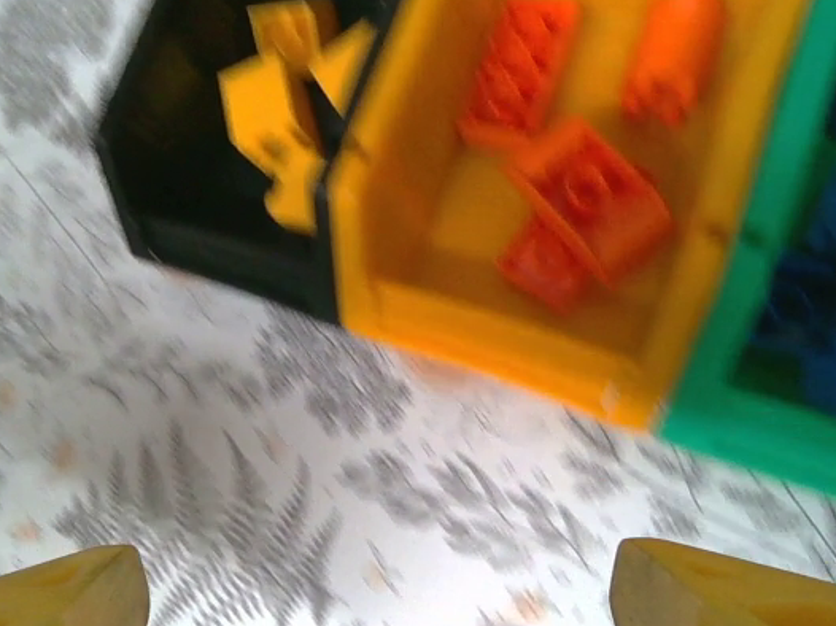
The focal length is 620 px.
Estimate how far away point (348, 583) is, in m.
0.263
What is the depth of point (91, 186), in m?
0.359
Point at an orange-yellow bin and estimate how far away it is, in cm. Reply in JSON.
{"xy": [428, 212], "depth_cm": 26.6}
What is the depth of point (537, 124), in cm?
25.5
